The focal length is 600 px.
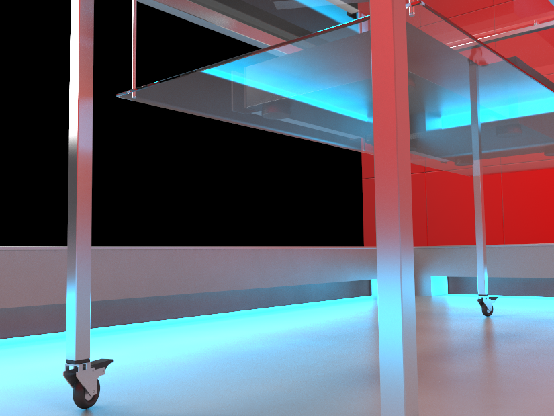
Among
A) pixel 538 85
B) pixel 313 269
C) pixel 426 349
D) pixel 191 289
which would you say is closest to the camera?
pixel 538 85

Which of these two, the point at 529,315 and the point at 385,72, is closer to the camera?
the point at 385,72

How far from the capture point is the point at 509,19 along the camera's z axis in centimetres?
119

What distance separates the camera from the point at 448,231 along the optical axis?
381cm

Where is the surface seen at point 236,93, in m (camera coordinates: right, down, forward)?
(-0.06, -0.18, 0.93)

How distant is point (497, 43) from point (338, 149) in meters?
2.73

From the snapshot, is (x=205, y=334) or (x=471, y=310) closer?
(x=205, y=334)

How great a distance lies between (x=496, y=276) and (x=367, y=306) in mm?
744

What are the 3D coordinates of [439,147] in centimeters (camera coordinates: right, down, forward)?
(39, -15, 144)

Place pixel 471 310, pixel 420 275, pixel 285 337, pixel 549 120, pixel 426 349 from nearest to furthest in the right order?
pixel 549 120 < pixel 426 349 < pixel 285 337 < pixel 471 310 < pixel 420 275

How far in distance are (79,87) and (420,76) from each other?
50 centimetres

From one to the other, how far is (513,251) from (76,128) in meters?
2.36

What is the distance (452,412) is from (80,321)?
542 mm

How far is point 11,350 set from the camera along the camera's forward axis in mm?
1453

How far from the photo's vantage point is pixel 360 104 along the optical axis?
101 centimetres

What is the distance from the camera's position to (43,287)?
1.56 m

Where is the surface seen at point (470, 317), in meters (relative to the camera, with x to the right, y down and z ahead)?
(0.65, 0.37, 2.01)

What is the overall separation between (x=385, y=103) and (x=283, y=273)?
1.79m

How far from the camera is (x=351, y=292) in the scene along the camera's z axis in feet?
9.84

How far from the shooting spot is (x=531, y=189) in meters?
3.49

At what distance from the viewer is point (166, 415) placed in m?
0.84

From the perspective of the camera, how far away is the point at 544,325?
1.76 m

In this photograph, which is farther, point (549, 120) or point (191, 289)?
point (191, 289)
